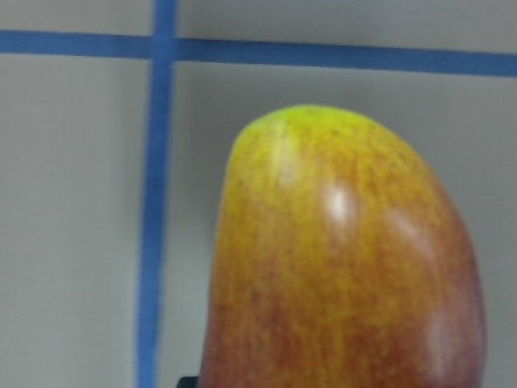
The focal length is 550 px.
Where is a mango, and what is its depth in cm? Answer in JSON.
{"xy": [344, 321], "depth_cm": 11.6}
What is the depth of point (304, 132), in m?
0.129
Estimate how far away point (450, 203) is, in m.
0.139
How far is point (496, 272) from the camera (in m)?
0.245
